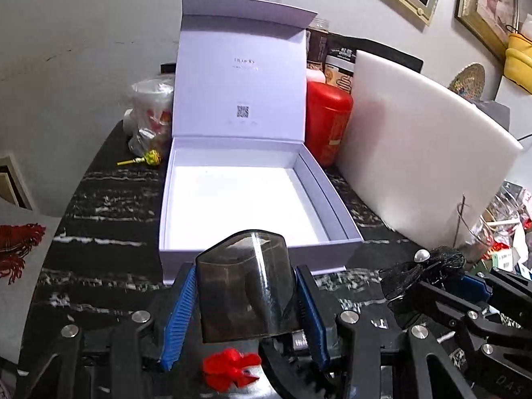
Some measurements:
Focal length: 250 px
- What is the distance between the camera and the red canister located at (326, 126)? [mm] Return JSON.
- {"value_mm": 406}
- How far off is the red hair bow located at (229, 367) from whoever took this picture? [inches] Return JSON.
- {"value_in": 6.8}
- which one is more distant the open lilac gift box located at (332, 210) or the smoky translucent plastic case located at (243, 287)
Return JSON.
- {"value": "open lilac gift box"}
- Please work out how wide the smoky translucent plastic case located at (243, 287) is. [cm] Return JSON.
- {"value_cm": 4.4}
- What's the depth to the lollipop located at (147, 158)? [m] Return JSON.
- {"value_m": 0.397}
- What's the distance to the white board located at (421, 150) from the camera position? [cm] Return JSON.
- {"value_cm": 29.4}
